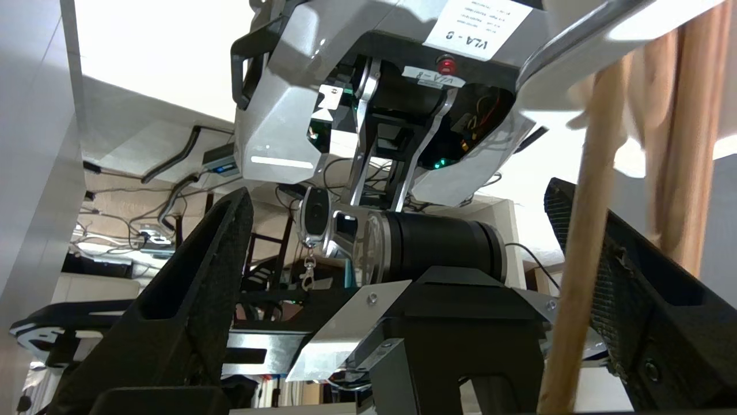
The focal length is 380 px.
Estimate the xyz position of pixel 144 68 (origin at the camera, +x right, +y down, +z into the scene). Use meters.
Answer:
(-0.516, -0.334, 0.857)

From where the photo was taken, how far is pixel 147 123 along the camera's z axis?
1.047 metres

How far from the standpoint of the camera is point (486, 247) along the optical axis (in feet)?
1.530

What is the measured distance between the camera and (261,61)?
1.944 feet

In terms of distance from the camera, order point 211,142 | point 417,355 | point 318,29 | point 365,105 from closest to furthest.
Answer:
point 417,355 → point 318,29 → point 365,105 → point 211,142

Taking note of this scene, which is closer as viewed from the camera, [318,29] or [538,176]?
[318,29]

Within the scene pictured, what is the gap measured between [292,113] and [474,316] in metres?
0.436

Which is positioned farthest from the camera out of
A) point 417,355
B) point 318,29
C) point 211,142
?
point 211,142

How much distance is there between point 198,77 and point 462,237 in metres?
0.754

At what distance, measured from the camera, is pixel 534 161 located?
3.934 ft

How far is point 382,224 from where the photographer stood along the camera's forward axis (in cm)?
45.3

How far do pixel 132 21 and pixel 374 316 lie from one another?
2.538 feet

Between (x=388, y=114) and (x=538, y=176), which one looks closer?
(x=388, y=114)

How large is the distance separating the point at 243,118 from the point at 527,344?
1.877 feet

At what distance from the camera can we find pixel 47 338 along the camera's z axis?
30.7cm

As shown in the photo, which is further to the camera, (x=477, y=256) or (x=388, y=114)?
(x=388, y=114)

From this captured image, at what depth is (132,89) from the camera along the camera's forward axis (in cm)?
91.9

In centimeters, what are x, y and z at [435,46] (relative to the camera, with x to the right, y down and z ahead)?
(8.9, -21.6, 48.4)

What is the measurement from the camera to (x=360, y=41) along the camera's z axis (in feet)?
1.558

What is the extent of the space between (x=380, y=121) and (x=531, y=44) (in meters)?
0.273

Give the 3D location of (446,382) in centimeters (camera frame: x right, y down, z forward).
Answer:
(7.3, 15.6, 34.3)

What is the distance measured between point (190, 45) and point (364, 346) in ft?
2.455

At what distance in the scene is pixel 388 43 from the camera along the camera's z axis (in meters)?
0.478
